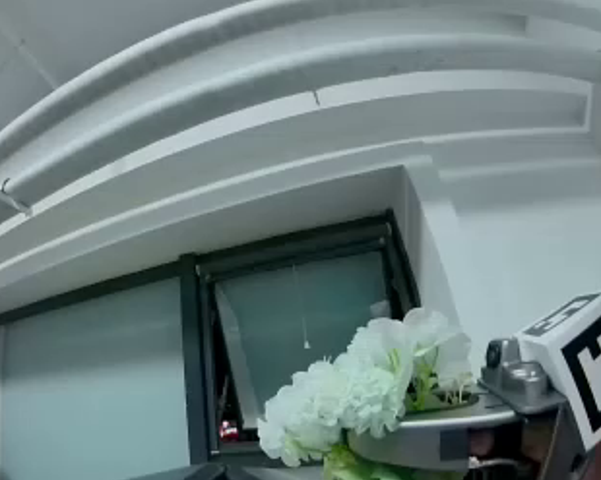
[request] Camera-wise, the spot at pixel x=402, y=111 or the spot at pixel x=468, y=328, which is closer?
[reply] The spot at pixel x=468, y=328
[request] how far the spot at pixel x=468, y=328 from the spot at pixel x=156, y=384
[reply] 1.257 meters
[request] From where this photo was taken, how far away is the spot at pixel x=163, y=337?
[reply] 1.220 meters
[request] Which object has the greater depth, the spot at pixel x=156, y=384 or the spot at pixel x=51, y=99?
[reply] The spot at pixel x=156, y=384
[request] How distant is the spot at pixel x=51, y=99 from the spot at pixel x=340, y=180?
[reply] 0.980 meters
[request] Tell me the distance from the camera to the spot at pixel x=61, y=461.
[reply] 0.908 meters
